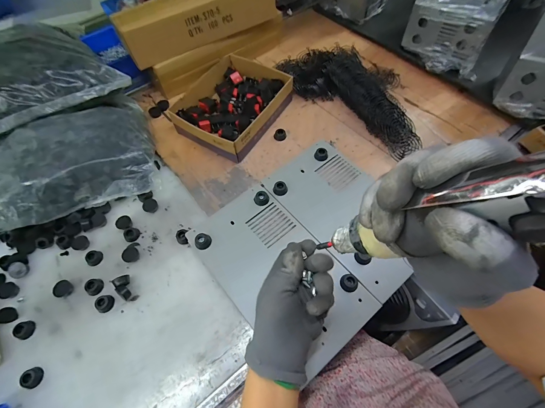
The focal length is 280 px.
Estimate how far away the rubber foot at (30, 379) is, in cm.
37.4
